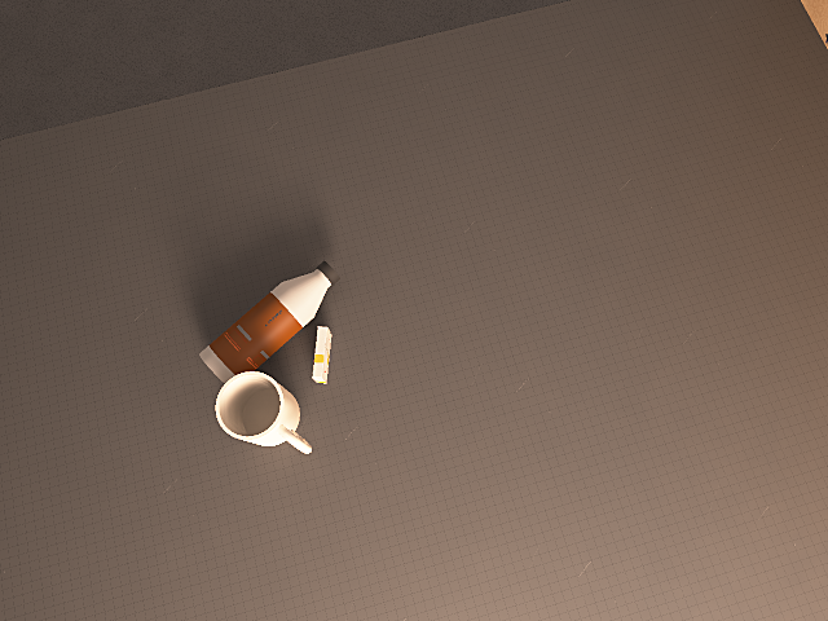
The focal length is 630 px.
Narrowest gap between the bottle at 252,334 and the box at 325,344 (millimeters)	16mm
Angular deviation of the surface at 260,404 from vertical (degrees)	90°
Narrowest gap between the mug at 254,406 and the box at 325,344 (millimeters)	32mm
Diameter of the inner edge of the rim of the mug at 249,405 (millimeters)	65mm
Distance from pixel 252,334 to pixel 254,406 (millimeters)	92mm
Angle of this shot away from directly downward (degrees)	16°
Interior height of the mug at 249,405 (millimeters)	90mm
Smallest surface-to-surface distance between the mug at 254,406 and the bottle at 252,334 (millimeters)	12mm
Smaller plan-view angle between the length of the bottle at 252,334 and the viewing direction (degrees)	48°
